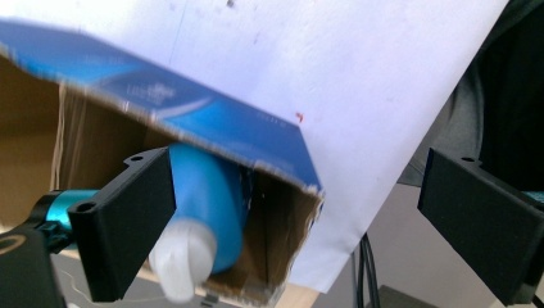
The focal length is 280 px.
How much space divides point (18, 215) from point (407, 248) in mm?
1343

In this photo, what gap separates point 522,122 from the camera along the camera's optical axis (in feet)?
1.212

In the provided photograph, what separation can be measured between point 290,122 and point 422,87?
15.3 cm

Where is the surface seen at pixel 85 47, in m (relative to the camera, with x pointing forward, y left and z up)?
(0.223, 0.151, 0.087)

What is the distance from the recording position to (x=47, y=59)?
15.4cm

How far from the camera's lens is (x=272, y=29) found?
287mm

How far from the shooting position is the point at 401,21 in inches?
11.32

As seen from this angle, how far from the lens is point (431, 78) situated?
0.307 m

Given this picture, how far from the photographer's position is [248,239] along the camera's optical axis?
10.04 inches

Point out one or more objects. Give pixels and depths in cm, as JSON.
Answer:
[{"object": "bottle", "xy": [204, 212], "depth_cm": 15.4}]

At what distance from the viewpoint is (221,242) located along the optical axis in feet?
0.513

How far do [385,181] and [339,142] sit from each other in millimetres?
81

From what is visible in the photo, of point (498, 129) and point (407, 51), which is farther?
point (498, 129)

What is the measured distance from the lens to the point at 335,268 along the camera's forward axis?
39.1 centimetres

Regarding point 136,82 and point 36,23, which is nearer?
point 136,82

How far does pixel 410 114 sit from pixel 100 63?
0.309 meters

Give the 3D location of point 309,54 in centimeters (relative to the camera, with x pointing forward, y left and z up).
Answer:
(29.6, -4.0, 10.6)
